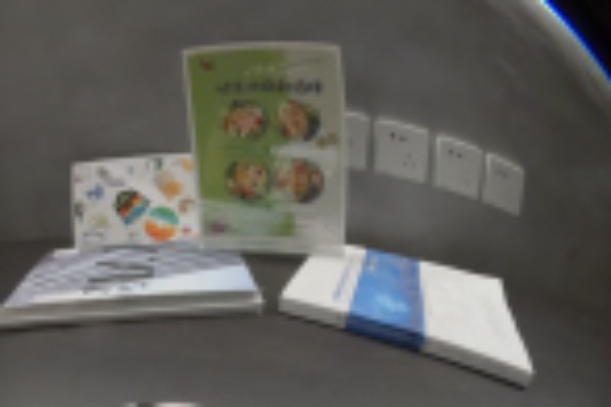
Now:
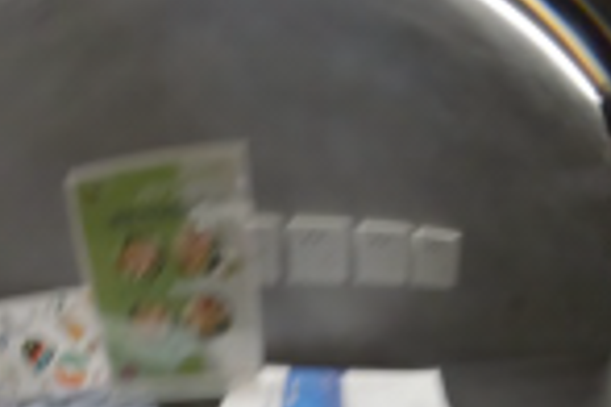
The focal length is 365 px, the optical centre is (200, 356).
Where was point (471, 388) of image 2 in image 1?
[529, 312]
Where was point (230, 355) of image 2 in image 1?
[316, 222]
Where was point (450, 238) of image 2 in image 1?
[516, 170]
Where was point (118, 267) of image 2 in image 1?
[223, 127]
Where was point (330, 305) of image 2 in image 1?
[409, 200]
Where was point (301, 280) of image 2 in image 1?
[385, 171]
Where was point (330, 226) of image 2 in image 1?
[413, 130]
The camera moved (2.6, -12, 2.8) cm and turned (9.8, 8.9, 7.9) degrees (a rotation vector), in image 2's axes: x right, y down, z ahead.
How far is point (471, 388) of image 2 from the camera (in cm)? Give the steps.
In image 1: (529, 312)
Lens distortion: too large to triangulate
Estimated depth ≈ 47.4 cm
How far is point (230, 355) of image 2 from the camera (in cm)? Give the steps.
In image 1: (316, 222)
Lens distortion: too large to triangulate
Estimated depth ≈ 47.9 cm
